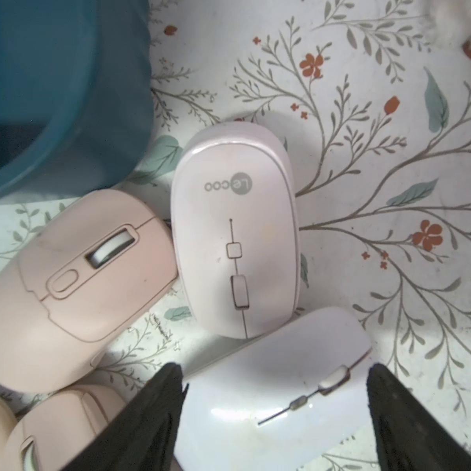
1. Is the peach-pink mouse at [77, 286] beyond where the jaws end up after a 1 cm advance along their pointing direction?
Yep.
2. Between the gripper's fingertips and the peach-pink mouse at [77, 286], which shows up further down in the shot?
The gripper's fingertips.
